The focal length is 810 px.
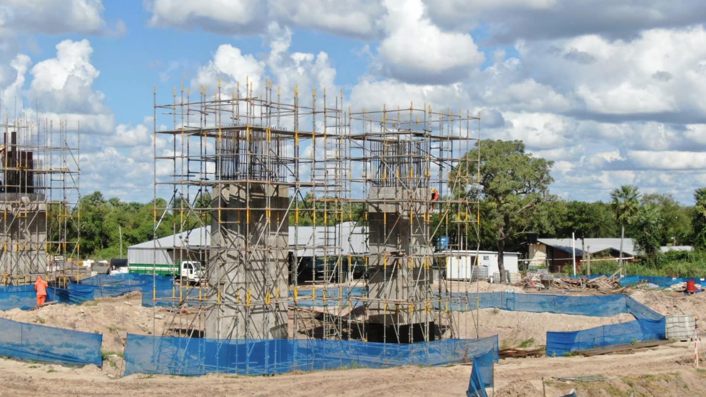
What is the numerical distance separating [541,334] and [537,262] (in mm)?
32585

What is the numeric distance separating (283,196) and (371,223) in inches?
174

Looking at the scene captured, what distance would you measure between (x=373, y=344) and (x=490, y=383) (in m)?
3.97

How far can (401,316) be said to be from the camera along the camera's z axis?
3022 cm

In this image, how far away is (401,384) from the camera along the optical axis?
2380 centimetres

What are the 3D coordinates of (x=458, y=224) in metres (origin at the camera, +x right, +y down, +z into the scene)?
(3.98, 0.97, 30.52)

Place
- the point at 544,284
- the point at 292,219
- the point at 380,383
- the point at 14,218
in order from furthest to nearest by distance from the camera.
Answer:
the point at 292,219 > the point at 544,284 > the point at 14,218 > the point at 380,383

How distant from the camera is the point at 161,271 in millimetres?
56362

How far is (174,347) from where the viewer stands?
24353 mm

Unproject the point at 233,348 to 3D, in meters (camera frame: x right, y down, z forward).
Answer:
(-3.63, 4.57, 24.71)

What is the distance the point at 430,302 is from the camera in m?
30.4

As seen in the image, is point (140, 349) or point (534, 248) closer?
point (140, 349)

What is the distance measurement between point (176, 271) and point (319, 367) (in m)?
29.4

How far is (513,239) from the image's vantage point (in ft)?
231

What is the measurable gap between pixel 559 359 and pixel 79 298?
23.3 metres

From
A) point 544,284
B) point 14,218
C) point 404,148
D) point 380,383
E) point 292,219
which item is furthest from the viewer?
point 292,219

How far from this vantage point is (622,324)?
1217 inches

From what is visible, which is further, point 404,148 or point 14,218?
point 14,218

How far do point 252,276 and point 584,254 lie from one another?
128 ft

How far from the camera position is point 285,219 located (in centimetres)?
2809

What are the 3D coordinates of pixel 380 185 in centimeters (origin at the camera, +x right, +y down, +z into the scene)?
(105, -48, 3141)

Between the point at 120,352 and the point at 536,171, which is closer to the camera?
the point at 120,352

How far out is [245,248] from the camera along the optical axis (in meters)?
26.5
